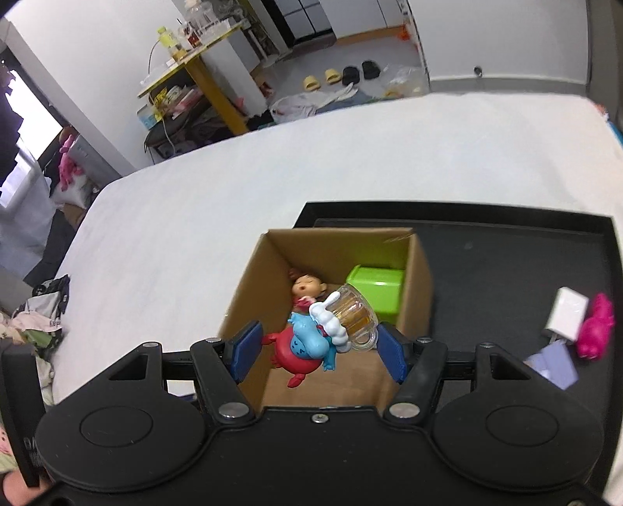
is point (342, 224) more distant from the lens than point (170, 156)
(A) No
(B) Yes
A
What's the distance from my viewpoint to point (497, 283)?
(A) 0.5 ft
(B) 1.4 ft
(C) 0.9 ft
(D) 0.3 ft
C
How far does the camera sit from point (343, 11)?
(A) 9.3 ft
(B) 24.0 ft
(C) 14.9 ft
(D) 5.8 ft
D
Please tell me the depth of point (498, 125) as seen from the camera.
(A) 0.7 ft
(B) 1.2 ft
B
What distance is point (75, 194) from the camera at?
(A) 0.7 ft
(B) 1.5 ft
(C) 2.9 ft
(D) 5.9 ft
D
